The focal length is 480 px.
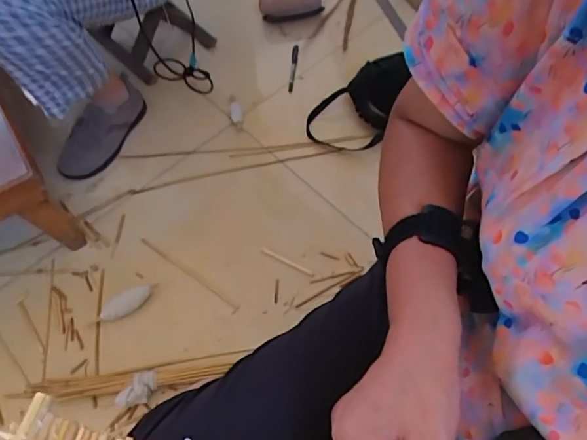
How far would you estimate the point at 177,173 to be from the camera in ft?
3.18

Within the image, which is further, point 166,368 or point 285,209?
point 285,209

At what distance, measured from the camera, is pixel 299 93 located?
3.664 feet

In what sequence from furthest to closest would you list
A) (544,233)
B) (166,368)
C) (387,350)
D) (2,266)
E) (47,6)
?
(2,266), (166,368), (47,6), (387,350), (544,233)

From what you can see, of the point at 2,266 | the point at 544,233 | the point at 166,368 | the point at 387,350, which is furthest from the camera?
the point at 2,266

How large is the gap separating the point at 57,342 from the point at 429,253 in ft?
2.33

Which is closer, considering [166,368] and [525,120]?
[525,120]

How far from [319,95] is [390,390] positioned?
0.98m

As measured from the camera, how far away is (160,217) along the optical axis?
923 millimetres

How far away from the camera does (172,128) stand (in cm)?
100.1

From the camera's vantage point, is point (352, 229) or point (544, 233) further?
point (352, 229)

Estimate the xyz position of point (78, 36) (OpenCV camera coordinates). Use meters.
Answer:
(-0.330, -0.282, 0.730)

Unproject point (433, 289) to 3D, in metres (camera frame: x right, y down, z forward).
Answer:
(0.090, 0.044, 0.305)

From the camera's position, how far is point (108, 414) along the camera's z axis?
0.74 metres

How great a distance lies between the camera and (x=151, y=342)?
0.80m

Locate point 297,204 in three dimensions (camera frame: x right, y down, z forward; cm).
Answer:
(0.7, -3.1, 95.0)

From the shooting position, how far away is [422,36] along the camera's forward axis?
301 millimetres

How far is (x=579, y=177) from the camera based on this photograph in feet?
0.79

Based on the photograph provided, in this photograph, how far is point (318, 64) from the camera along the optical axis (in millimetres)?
1148

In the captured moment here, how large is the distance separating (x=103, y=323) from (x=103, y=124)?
41.0cm

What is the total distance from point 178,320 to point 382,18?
2.990 feet

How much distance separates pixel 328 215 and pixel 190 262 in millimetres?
279

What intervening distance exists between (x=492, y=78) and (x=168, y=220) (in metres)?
0.73
